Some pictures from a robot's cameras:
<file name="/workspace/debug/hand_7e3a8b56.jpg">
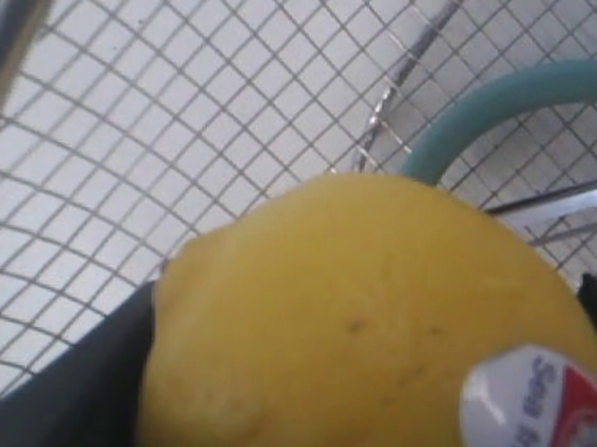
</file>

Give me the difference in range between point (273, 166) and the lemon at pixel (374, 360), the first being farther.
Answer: My estimate is 7.8 cm.
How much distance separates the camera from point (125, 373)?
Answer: 9.6 cm or so.
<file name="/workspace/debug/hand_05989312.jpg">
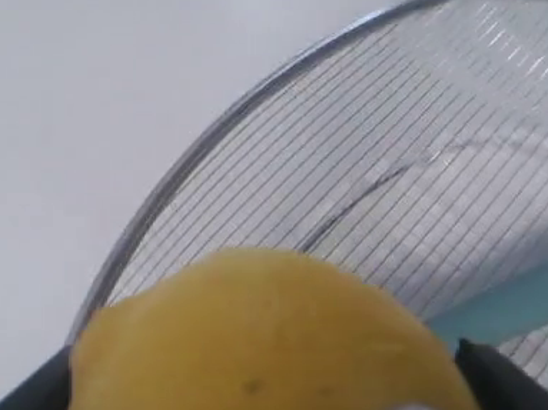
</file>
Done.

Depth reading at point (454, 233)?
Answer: Point (454, 233) sits about 30.3 cm away.
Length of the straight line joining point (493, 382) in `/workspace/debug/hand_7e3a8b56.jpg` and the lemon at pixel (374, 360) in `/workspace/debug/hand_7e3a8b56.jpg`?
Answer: Roughly 1.2 cm in a straight line.
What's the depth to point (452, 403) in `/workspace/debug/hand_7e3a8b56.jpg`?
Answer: 7.8 cm.
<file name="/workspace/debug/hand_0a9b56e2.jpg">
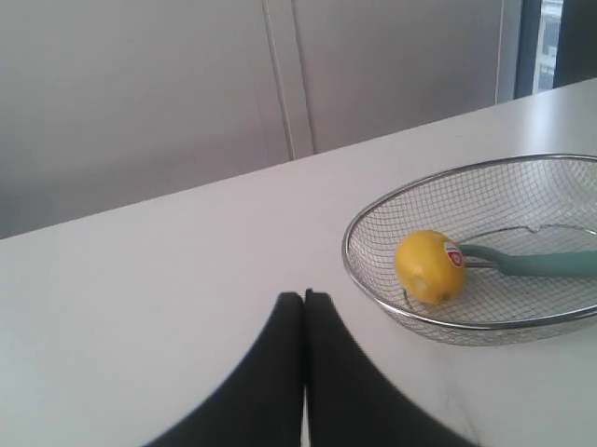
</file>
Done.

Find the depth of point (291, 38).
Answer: It's about 86.8 cm away.
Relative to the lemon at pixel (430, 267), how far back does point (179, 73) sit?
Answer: About 46.2 cm.
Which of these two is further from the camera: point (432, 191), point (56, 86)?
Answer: That's point (56, 86).
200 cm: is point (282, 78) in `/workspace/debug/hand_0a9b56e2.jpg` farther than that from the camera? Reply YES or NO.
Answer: NO.
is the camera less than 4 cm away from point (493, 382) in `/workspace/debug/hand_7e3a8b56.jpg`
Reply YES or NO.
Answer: NO.
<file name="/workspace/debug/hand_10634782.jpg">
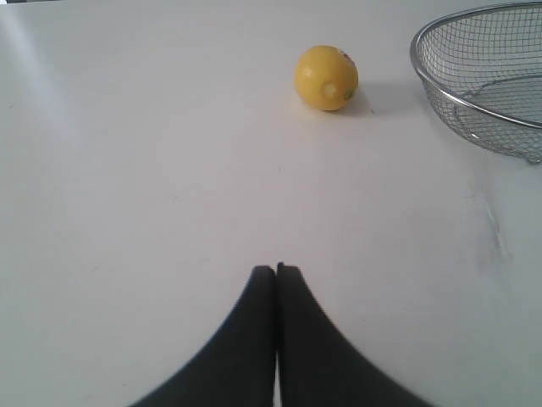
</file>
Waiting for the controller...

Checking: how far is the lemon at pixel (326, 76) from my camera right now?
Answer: Close to 36.2 cm.
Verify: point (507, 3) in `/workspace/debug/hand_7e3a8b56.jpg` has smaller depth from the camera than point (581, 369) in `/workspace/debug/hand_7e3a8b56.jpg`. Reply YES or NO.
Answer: NO.
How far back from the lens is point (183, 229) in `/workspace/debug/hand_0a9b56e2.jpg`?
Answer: Depth: 59.3 cm.
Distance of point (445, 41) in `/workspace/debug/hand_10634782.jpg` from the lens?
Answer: Depth: 40.9 cm.
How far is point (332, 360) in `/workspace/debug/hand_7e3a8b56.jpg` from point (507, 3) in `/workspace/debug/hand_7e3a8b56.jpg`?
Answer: Looks like 10.3 cm.
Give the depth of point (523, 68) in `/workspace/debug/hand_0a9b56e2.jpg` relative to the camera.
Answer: Close to 109.3 cm.
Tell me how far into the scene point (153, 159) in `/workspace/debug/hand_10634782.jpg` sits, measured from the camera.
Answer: I'd estimate 36.6 cm.
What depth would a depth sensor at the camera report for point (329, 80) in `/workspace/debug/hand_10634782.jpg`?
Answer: That's 36.3 cm.
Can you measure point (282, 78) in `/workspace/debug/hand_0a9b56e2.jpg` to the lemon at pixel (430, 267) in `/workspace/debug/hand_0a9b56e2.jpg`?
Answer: I get 61.2 cm.
